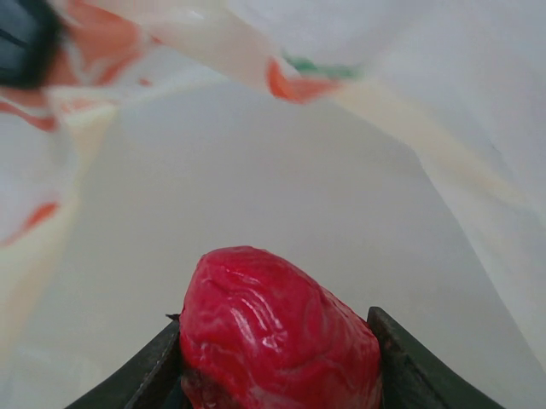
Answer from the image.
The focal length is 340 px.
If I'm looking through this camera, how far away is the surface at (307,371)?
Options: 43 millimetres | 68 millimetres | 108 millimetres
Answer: 68 millimetres
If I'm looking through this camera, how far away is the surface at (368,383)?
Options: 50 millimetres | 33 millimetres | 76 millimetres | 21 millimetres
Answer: 76 millimetres
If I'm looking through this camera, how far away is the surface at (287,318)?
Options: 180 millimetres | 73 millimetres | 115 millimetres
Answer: 73 millimetres
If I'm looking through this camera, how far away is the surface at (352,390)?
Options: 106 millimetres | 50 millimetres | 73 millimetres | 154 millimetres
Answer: 73 millimetres
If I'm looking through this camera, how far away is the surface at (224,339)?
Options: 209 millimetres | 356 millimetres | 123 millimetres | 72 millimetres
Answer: 72 millimetres
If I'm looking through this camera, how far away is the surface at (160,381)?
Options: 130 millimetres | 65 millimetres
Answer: 65 millimetres
